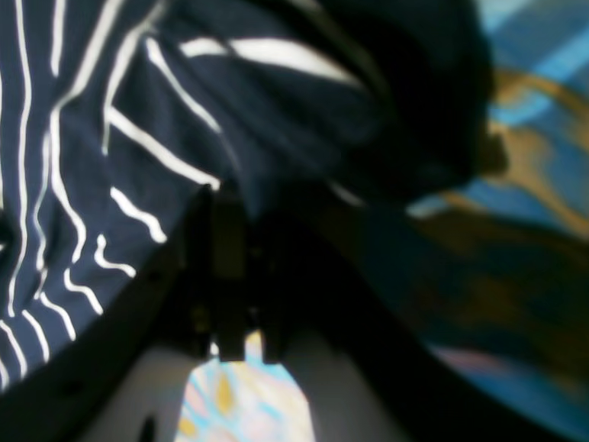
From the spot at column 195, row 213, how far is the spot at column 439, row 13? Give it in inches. 2.6 in
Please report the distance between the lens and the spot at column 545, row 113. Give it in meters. 0.083 m
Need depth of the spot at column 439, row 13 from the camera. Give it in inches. 3.5 in
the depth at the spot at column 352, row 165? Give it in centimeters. 10.0 cm
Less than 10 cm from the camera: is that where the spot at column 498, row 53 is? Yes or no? Yes
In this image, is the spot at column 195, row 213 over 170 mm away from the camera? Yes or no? No
